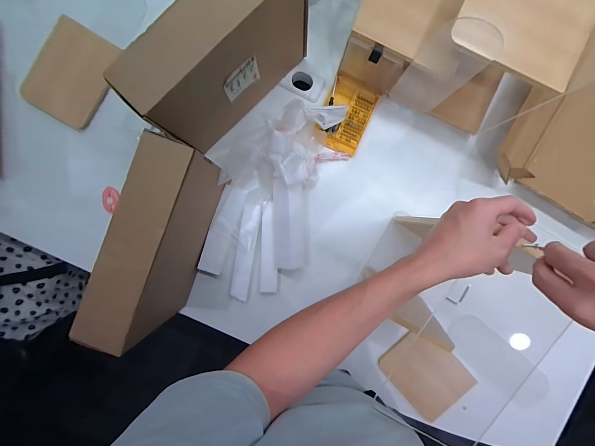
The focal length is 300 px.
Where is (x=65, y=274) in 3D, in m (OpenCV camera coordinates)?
(-0.755, 0.170, 0.991)

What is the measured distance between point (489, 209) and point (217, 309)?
590mm

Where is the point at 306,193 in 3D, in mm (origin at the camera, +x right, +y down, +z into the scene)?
(23, -67, 701)

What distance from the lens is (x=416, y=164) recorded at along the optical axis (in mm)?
724

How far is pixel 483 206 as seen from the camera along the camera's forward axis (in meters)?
0.327

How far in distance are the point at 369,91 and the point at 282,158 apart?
0.893 ft

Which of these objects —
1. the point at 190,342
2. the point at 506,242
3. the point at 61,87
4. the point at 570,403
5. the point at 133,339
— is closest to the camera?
the point at 506,242

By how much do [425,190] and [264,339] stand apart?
0.557m

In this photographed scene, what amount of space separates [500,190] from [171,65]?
2.405 feet

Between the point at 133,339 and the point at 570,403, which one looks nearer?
the point at 133,339

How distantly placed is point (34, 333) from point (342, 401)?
1.054 metres

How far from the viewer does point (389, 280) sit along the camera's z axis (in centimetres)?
33.1

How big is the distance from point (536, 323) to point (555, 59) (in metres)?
0.600

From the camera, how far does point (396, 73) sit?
63.4 cm

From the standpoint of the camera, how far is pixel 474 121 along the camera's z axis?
2.246 ft

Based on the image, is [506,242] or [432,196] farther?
[432,196]

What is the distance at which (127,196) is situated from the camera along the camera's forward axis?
17.10 inches

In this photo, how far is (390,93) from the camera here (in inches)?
27.42

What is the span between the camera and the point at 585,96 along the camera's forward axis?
690mm

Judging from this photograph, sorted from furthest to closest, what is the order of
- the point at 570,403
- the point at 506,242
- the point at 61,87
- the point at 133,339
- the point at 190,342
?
1. the point at 190,342
2. the point at 570,403
3. the point at 61,87
4. the point at 133,339
5. the point at 506,242

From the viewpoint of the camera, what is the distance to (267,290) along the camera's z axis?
70.7 cm

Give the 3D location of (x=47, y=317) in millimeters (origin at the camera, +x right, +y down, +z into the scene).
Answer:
(-786, 300, 951)

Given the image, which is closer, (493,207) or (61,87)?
(493,207)
